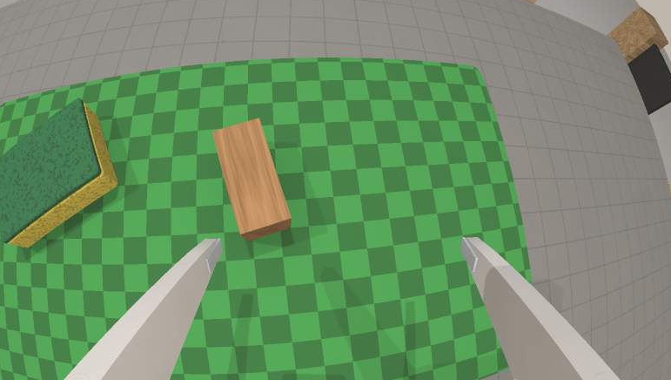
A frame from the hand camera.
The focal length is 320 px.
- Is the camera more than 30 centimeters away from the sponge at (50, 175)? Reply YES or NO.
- NO
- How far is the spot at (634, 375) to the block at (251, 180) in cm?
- 47.2 centimeters
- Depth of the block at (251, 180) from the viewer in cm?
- 18.4 centimeters
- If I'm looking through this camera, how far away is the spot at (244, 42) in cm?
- 25.4 centimeters
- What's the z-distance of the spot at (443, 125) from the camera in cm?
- 25.8 centimeters
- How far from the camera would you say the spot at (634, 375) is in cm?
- 22.6 centimeters
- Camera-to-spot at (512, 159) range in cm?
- 26.4 centimeters
